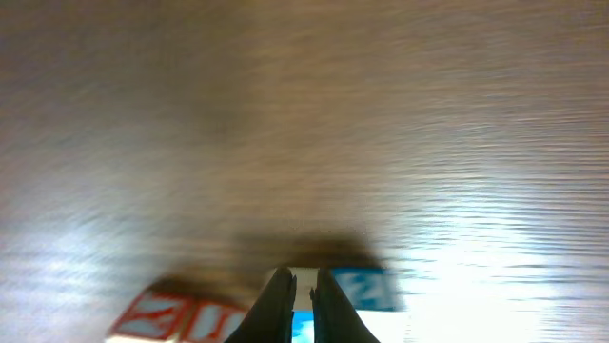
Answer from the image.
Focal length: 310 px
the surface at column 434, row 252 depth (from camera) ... 0.154 m
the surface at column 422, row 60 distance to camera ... 0.127 m
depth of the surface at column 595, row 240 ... 0.147 m
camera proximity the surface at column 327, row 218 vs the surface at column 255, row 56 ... the surface at column 255, row 56
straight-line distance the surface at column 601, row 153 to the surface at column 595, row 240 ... 0.044 m
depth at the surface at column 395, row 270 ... 0.158 m
